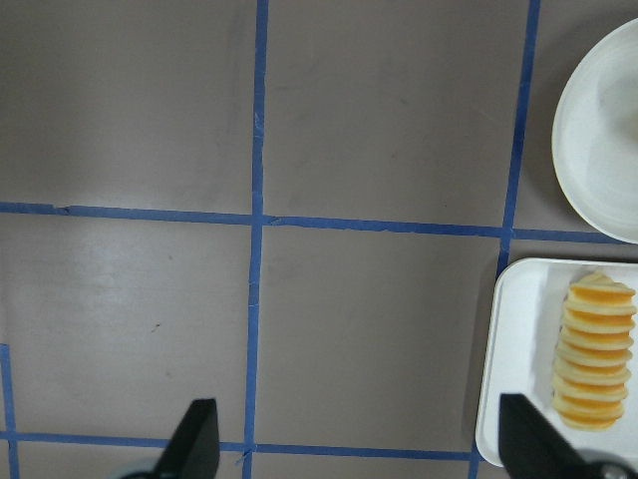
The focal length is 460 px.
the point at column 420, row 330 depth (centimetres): 46.2
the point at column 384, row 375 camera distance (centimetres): 47.0
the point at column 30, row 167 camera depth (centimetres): 42.8
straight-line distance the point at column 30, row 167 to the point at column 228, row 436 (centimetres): 32.7
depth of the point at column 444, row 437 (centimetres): 48.4
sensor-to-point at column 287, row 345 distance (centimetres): 46.3
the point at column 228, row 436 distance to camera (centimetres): 48.1
